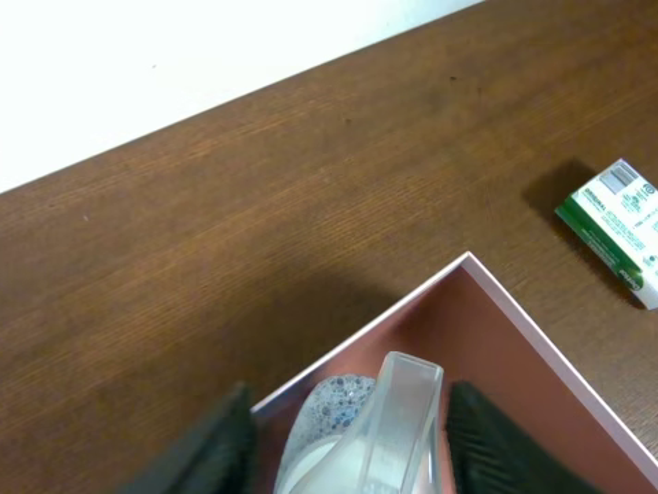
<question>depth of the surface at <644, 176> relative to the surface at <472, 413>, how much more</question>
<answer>241 mm</answer>
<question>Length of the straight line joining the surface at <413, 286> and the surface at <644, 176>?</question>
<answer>201 mm</answer>
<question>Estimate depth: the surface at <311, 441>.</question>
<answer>141 mm</answer>
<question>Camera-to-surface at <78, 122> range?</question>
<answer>288 mm</answer>
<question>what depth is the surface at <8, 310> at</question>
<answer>271 mm</answer>
